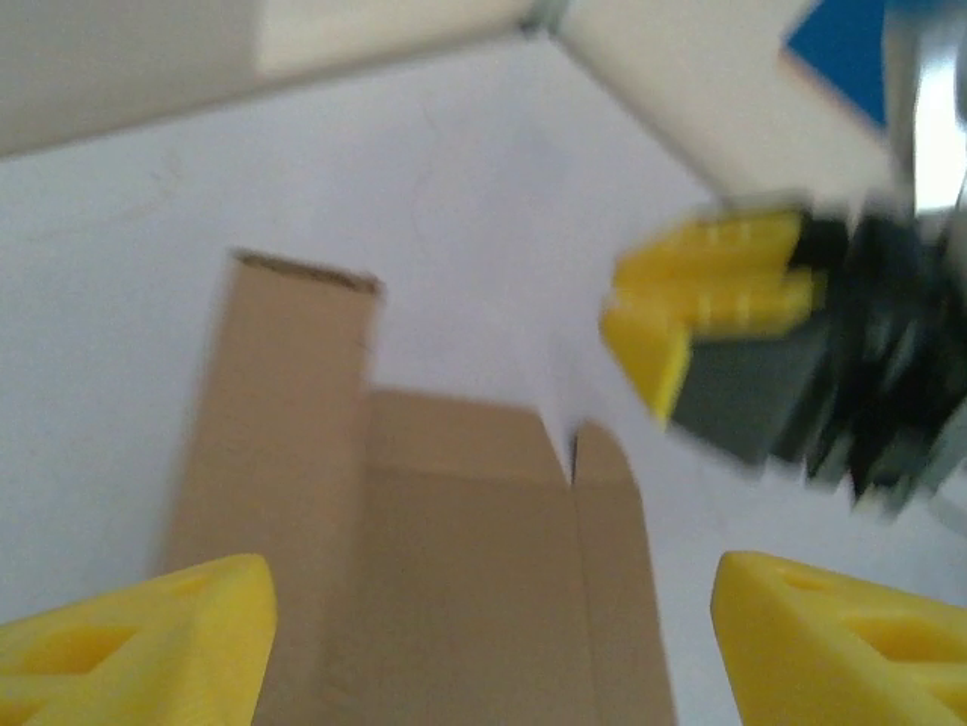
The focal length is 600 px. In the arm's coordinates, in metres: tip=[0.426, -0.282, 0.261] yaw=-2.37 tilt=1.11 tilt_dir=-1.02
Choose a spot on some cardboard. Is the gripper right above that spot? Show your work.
Cardboard: pixel (461, 586)
Going straight down, the gripper lands at: (292, 715)
Gap right in the image ≈ 0.080 m
Gap up in the image ≈ 0.065 m
Image right, in the arm's axes = (cos(yaw), sin(yaw)) = (cos(-2.37), sin(-2.37)) = (-0.717, -0.697)
Image up, in the arm's axes = (-sin(yaw), cos(yaw)) = (0.697, -0.717)
Move = gap right · image right + gap up · image up = 0.080 · (-0.717, -0.697) + 0.065 · (0.697, -0.717) = (-0.012, -0.102) m
New position = tip + move = (0.426, -0.282) + (-0.012, -0.102) = (0.414, -0.384) m
Distance to move = √((-0.012)² + (-0.102)²) = 0.103 m
Lined up (within 0.02 m)? 0.103 ≥ 0.02, so no
